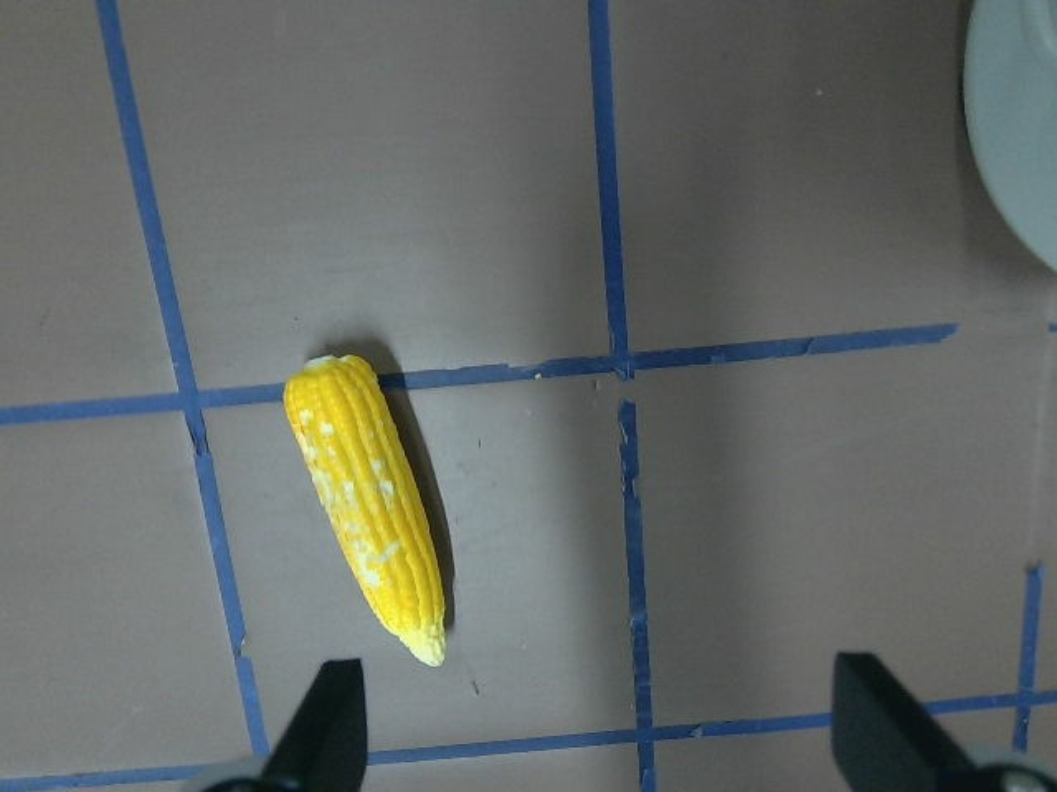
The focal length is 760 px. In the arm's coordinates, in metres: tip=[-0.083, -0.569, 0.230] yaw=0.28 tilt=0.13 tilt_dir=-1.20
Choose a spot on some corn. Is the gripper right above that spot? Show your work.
Corn: pixel (339, 416)
Going straight down, the gripper lands at: (551, 404)
Gap right in the image ≈ -0.100 m
Gap up in the image ≈ 0.005 m
Image right, in the arm's axes = (cos(yaw), sin(yaw)) = (cos(0.28), sin(0.28)) = (0.961, 0.276)
Image up, in the arm's axes = (-sin(yaw), cos(yaw)) = (-0.276, 0.961)
Move = gap right × image right + gap up × image up = -0.100 × (0.961, 0.276) + 0.005 × (-0.276, 0.961) = (-0.097, -0.023) m
Target = tip + move = (-0.083, -0.569) + (-0.097, -0.023) = (-0.180, -0.592) m
Length of the move = √((-0.097)² + (-0.023)²) = 0.100 m
Lined up (within 0.02 m)? 0.100 ≥ 0.02, so no
